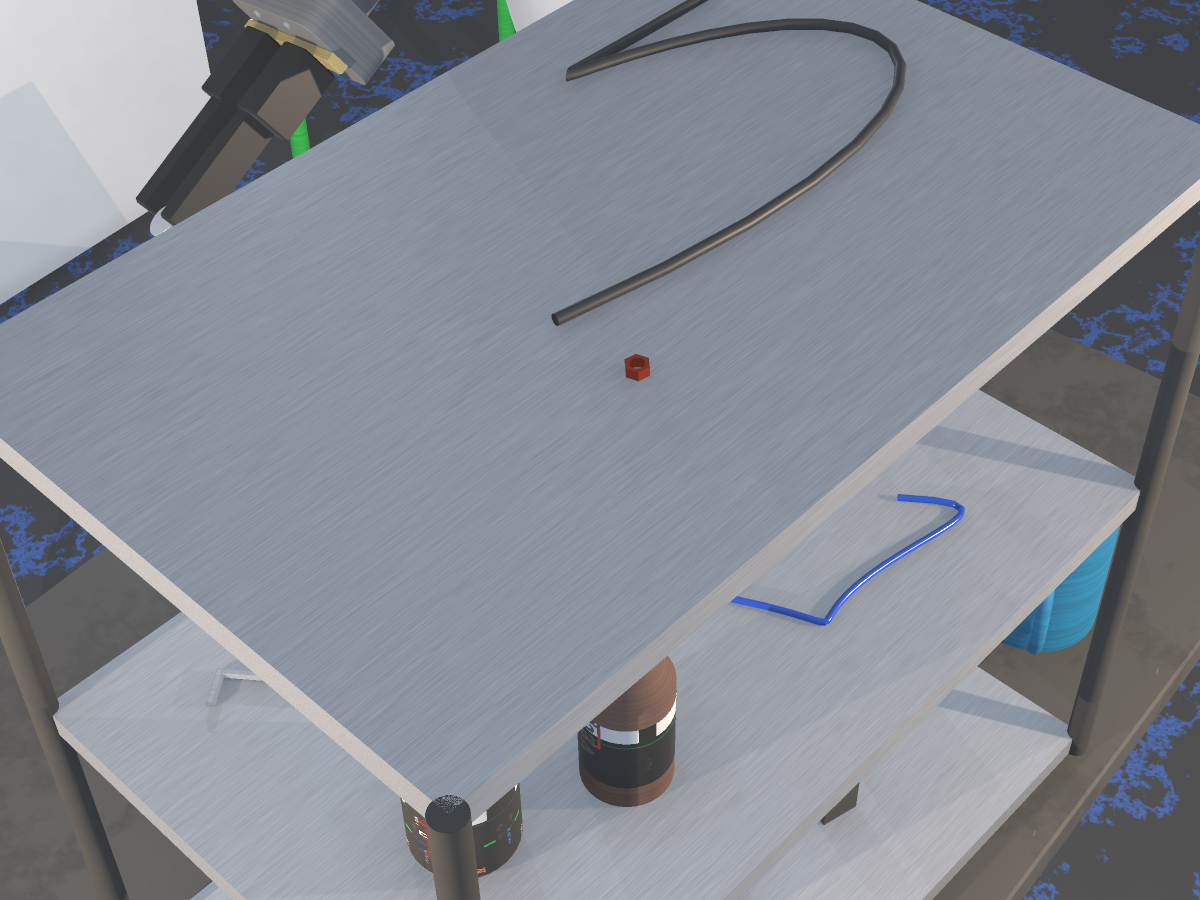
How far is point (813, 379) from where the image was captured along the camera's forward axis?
2.410 ft

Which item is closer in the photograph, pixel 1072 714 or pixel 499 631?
pixel 499 631

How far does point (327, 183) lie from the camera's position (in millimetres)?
832

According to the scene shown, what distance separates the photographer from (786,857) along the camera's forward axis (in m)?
1.095

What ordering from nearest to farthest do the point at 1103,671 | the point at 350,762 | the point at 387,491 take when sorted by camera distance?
the point at 387,491 < the point at 350,762 < the point at 1103,671

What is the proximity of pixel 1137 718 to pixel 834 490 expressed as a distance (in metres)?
0.574

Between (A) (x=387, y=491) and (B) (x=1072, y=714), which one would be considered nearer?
(A) (x=387, y=491)

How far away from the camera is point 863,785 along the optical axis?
3.709 ft

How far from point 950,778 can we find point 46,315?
630mm

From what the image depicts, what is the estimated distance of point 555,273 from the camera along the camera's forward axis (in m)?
0.784

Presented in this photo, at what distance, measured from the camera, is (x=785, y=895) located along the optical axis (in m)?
1.077

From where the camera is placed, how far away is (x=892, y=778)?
44.64 inches

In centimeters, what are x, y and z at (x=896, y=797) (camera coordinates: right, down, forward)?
(18.0, 21.1, 112.4)

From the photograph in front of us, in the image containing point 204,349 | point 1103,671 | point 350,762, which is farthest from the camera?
point 1103,671

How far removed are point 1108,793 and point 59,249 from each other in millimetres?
1747

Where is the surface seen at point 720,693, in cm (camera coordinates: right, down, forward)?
(5.9, 11.9, 90.3)

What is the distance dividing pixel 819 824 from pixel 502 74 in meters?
0.495

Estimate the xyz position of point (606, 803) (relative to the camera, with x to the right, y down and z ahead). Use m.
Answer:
(0.003, 0.164, 0.859)

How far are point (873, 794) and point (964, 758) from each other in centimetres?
6.4

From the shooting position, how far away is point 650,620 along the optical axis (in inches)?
25.48

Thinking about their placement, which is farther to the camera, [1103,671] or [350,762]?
[1103,671]

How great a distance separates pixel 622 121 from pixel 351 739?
1.190 feet

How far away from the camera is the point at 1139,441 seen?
1361 millimetres
